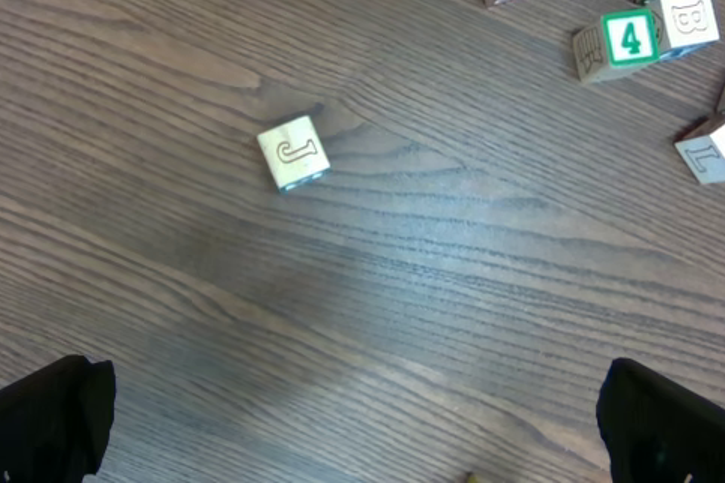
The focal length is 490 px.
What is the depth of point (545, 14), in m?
0.298
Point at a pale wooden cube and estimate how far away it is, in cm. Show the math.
Position in the image: (291, 146)
Endpoints: (282, 124), (306, 182)
Apparent size = sqrt((306 - 282)^2 + (182 - 124)^2) = 63 px
Physical size ≈ 3.3 cm
Depth = focal length * physical size / apparent size = 490 * 3.3 / 63 = 25.7 cm
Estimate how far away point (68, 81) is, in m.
0.280
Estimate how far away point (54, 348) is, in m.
0.273
